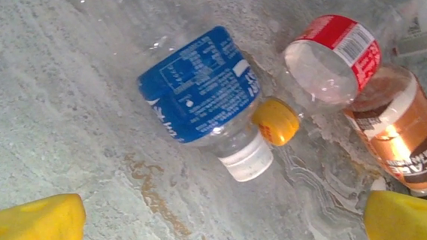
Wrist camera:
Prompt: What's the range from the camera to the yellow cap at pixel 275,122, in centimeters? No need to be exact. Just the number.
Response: 19

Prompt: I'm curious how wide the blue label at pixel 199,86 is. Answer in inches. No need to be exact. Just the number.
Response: 2

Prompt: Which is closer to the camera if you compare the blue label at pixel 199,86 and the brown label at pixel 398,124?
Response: blue label

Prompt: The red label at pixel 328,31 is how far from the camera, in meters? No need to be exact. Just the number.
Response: 0.20

